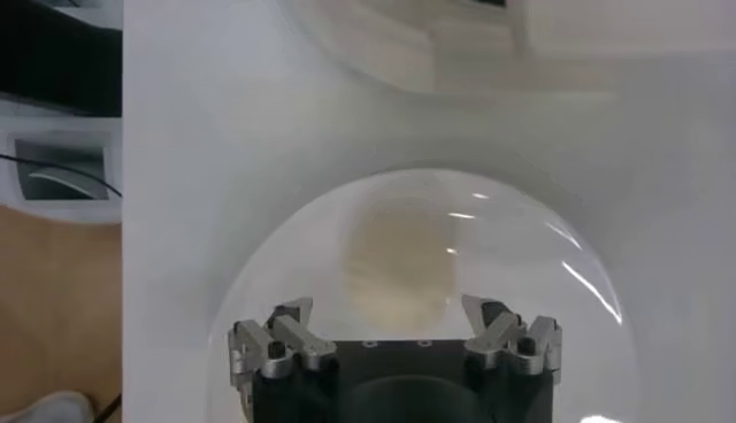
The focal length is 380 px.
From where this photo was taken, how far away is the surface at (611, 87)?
About 30.0 cm.

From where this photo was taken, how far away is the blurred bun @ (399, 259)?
About 28.9 cm.

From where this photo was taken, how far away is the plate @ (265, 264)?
About 27.2 cm.

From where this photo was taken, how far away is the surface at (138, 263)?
About 28.5 cm.

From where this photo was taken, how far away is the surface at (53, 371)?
About 93.6 cm.

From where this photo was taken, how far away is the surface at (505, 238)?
About 29.2 cm.

